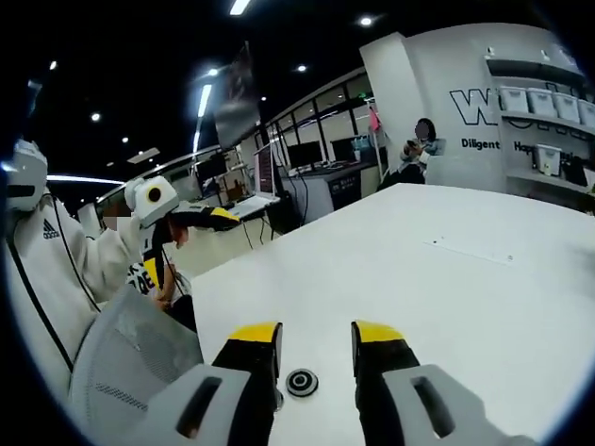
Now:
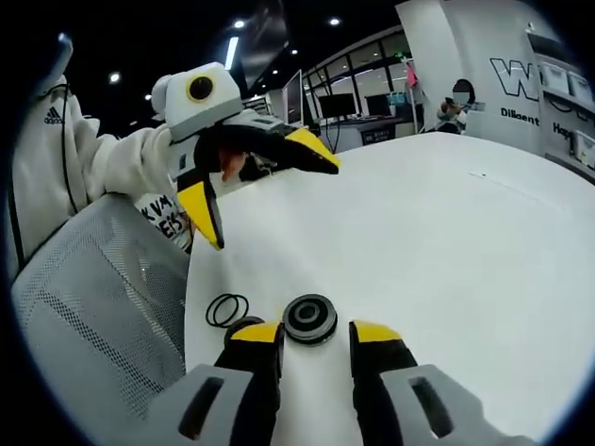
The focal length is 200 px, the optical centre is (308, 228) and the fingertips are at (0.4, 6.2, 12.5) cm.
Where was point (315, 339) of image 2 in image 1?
[306, 394]
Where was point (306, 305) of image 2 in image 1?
[299, 375]
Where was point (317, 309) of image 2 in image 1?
[305, 378]
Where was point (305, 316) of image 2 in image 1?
[298, 382]
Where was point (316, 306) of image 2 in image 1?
[305, 377]
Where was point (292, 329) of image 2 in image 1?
[290, 388]
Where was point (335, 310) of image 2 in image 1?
[317, 377]
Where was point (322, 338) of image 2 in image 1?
[310, 393]
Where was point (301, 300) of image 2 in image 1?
[295, 372]
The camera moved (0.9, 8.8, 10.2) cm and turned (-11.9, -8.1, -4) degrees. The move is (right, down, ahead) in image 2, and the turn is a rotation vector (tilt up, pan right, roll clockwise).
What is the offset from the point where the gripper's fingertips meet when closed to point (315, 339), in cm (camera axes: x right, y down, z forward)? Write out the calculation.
Same point in image 1: (306, 394)
Lens distortion: too large to triangulate
Estimated depth: about 12.9 cm
Right of the camera: about 0.5 cm
Down from the camera: about 8.0 cm
From the fingertips = (right, down, depth) - fingertips = (0.5, 8.0, 12.9) - (0.4, 6.2, 12.5) = (0.1, 1.8, 0.4) cm
Between the fingers? no
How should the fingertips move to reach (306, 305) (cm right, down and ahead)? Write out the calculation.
Same point in image 1: (299, 375)
Lens distortion: too large to triangulate
Estimated depth: about 15.0 cm
Right of the camera: about -0.2 cm
Down from the camera: about 6.0 cm
From the fingertips = (right, down, depth) - fingertips = (-0.2, 6.0, 15.0) - (0.4, 6.2, 12.5) = (-0.6, -0.2, 2.5) cm
Between the fingers? no
